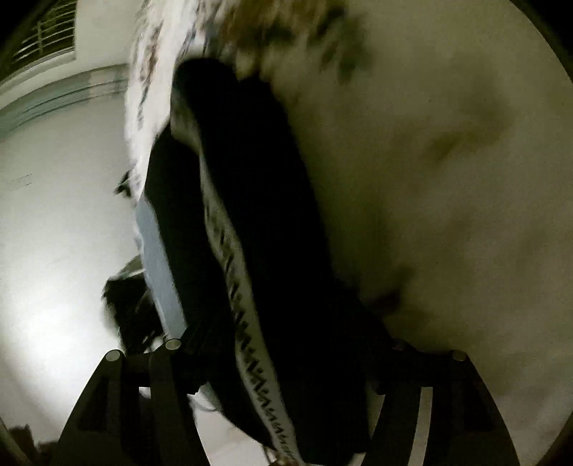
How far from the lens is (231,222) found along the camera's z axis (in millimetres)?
80

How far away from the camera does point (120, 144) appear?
1.38 metres

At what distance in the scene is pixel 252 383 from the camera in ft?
0.26

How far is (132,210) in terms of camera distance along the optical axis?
1.58 m

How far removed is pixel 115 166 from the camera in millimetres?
1384

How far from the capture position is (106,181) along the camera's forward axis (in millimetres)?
1359

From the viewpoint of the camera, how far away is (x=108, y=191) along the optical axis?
1388 mm

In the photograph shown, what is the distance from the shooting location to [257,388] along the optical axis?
0.259 ft
